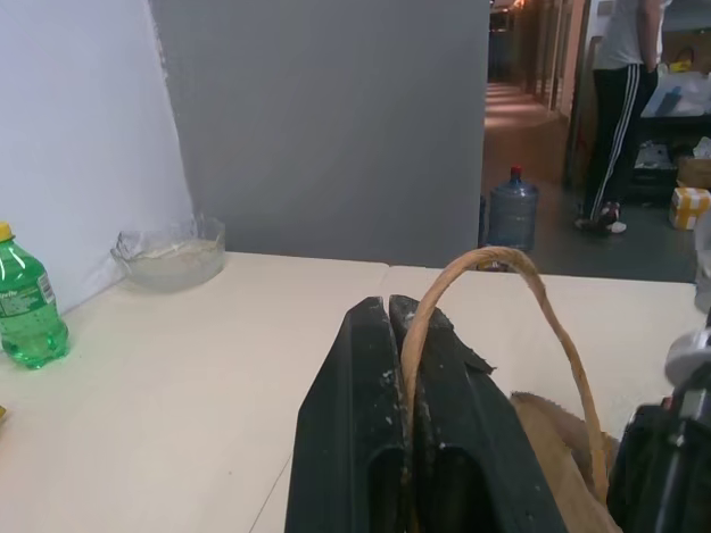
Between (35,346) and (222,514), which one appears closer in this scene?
(222,514)

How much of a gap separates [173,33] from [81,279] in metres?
0.419

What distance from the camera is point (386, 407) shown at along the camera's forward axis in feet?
0.199

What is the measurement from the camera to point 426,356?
0.069 meters

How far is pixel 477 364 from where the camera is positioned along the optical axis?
70 mm

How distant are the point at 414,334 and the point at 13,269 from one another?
52.9cm

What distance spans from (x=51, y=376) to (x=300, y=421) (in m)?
0.535

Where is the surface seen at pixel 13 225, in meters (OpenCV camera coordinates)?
(-0.411, -0.049, 0.530)

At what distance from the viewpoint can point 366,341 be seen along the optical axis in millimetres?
72

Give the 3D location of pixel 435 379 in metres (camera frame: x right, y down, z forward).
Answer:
(0.012, 0.017, 0.065)

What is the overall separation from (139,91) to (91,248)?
0.260 metres

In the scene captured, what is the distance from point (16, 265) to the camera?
1.506 feet

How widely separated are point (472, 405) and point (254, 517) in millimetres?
307

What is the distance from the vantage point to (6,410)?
1.420 feet

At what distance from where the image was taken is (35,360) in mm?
493

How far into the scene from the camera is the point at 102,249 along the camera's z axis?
2.141 ft

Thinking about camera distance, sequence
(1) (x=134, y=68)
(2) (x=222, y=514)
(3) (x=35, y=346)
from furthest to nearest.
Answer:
(1) (x=134, y=68) > (3) (x=35, y=346) > (2) (x=222, y=514)

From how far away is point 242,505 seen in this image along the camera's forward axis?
320 millimetres

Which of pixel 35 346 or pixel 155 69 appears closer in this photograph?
pixel 35 346

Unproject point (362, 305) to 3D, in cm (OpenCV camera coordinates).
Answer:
(0.1, 0.7, 8.4)

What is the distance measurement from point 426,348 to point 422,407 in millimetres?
11

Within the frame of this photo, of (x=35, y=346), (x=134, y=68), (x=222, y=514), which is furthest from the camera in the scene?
(x=134, y=68)
